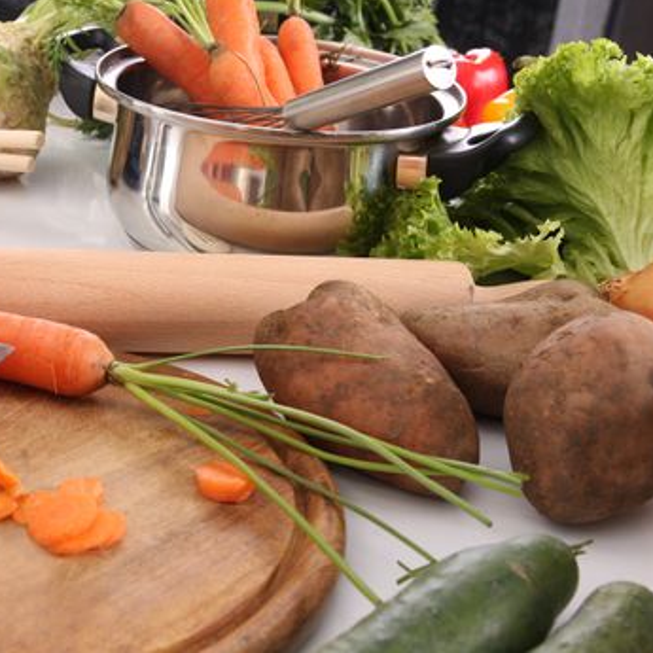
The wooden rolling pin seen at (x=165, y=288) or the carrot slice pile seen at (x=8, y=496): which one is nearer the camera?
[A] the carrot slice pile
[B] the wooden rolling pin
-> [A] the carrot slice pile
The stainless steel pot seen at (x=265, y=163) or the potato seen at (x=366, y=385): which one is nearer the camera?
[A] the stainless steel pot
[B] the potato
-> [B] the potato
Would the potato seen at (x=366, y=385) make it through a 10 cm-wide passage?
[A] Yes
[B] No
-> [A] Yes
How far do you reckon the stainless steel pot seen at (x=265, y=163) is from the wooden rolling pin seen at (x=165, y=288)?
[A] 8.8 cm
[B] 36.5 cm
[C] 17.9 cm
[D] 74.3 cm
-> [A] 8.8 cm
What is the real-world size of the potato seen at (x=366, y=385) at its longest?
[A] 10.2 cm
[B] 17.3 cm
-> [A] 10.2 cm
